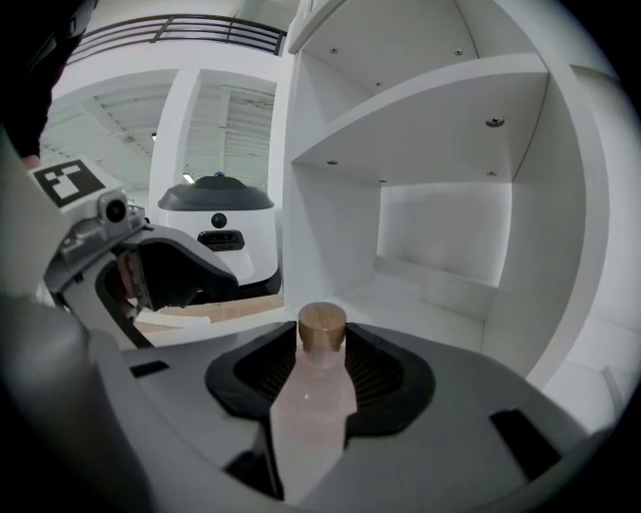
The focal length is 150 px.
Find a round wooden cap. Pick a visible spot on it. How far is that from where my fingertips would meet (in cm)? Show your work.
Where the fingertips would meet: at (310, 324), depth ≈ 10.7 cm
Round wooden cap: at (323, 328), depth ≈ 8.6 cm
Ahead = object depth − fingertip depth = 8.6 − 10.7 = -2.1 cm
Right of the fingertips ≈ 0.9 cm
Down from the fingertips ≈ -0.7 cm
Distance = √(ahead² + right² + down²) = √((-2.1)² + 0.9² + (-0.7)²) = 2.4 cm
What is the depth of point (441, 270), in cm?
26.1
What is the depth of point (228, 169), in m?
3.618
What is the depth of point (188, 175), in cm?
280.2
